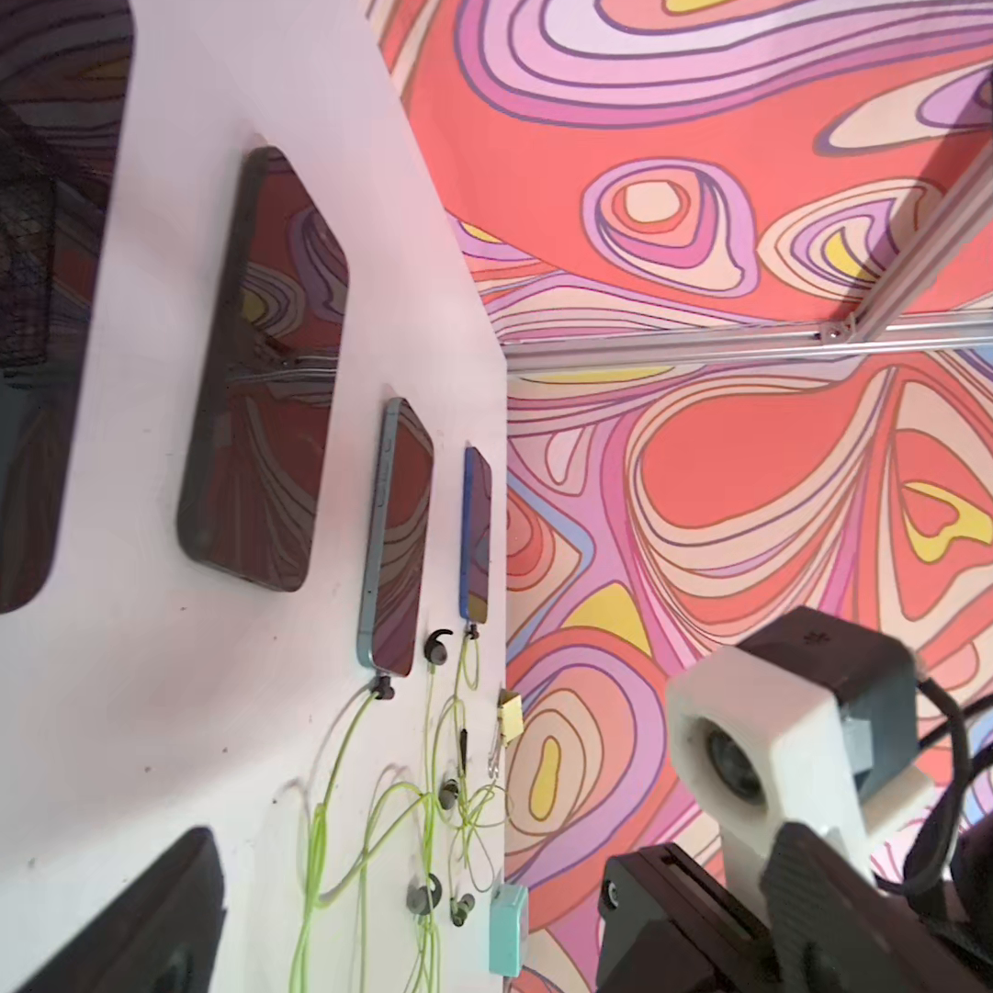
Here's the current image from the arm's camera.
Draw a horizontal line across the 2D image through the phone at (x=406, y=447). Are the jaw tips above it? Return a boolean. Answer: False.
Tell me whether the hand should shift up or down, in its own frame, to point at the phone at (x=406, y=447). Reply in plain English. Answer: For pointing at the phone at (x=406, y=447), the required vertical shift in gripper coordinates is down.
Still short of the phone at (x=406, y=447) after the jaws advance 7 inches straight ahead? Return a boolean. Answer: True
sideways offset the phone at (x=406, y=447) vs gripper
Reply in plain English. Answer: The horizontal offset in the image from the tool tip to the phone at (x=406, y=447) is 2 inches left.
